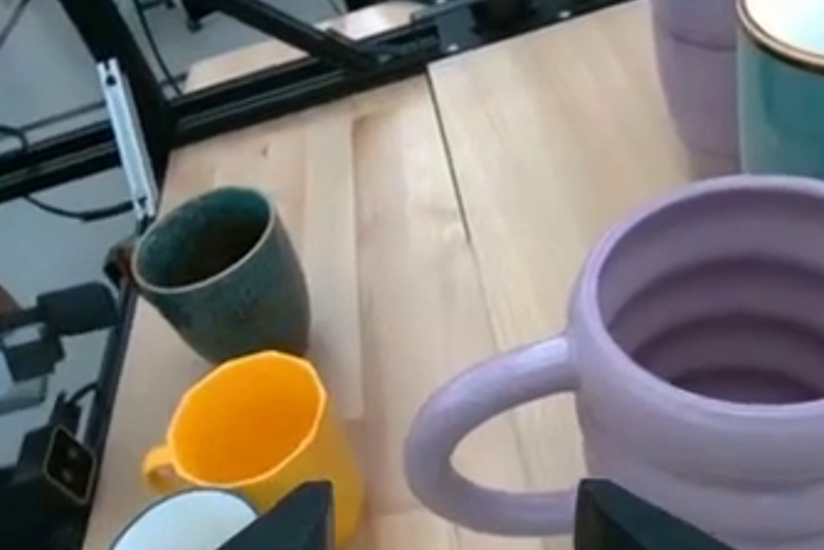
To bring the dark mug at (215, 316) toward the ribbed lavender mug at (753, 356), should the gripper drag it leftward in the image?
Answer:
no
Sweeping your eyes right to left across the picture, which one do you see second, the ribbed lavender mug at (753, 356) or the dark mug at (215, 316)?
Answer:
the dark mug
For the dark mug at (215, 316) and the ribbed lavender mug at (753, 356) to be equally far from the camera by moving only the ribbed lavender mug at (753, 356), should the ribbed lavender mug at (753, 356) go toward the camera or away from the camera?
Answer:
away from the camera
